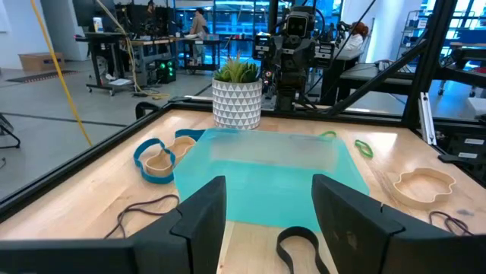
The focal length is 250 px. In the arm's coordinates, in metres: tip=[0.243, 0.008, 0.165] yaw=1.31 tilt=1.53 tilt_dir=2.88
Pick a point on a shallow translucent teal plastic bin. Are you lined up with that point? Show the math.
Shallow translucent teal plastic bin: at (269, 162)
Spot straight below the gripper: below the picture
Offset right in the picture ≈ 0.044 m
Offset up in the picture ≈ 0.339 m
Picture right, in the arm's axes = (cos(yaw), sin(yaw)) = (cos(1.31), sin(1.31)) = (0.258, 0.966)
Picture up, in the arm's axes = (-sin(yaw), cos(yaw)) = (-0.966, 0.258)
Move = offset right · picture right + offset up · picture up = 0.044 · (0.258, 0.966) + 0.339 · (-0.966, 0.258) = (-0.316, 0.130) m
Target = tip + move = (0.243, 0.008) + (-0.316, 0.130) = (-0.073, 0.138) m
Length of the move = √((-0.316)² + 0.130²) = 0.342 m
Lined up (within 0.02 m)? 0.342 ≥ 0.02, so no
